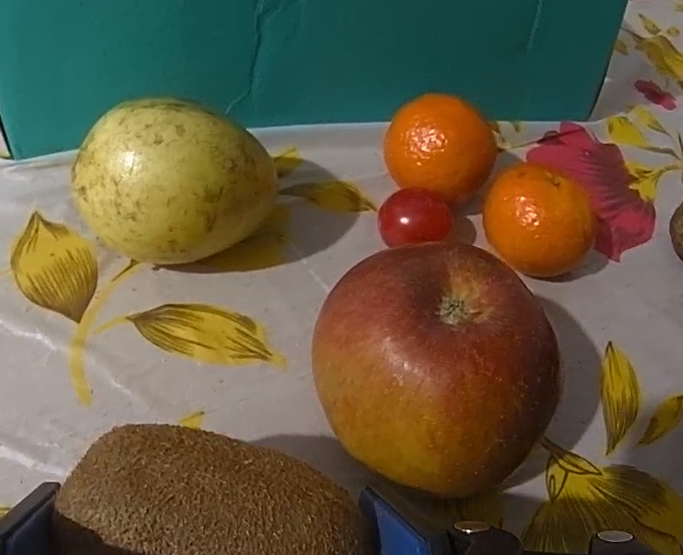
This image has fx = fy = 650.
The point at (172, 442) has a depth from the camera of 5 inches.
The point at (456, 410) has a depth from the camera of 6 inches.
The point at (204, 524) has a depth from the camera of 4 inches.
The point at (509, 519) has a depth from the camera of 7 inches.
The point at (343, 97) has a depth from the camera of 11 inches.
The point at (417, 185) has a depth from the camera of 10 inches.
